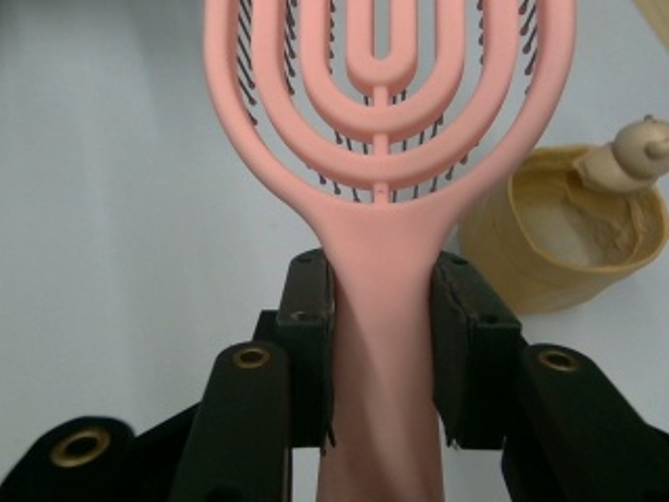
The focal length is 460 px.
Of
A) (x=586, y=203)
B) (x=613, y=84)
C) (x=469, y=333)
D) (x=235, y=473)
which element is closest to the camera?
(x=235, y=473)

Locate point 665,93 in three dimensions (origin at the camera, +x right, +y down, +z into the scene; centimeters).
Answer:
(24.3, -11.6, 33.2)

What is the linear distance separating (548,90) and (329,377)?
0.228ft

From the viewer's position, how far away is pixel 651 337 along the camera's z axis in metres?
0.265

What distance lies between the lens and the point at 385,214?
88 mm

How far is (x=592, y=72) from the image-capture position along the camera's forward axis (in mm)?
335

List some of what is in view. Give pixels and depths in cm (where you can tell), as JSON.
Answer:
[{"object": "pouch", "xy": [559, 245]}, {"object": "brush handle", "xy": [381, 346], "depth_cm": 8.6}]

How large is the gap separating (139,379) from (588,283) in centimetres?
22.4

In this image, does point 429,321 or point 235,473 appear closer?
point 235,473

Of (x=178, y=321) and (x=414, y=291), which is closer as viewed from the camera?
(x=414, y=291)

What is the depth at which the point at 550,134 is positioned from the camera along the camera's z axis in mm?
311

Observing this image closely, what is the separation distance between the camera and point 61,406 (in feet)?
0.742

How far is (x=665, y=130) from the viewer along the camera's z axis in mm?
191

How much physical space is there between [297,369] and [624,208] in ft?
0.724

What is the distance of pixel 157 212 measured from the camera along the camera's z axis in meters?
0.267

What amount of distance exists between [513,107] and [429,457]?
29.4 cm

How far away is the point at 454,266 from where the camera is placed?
0.089 meters

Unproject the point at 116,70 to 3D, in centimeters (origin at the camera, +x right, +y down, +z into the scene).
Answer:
(-14.5, -12.0, 30.0)
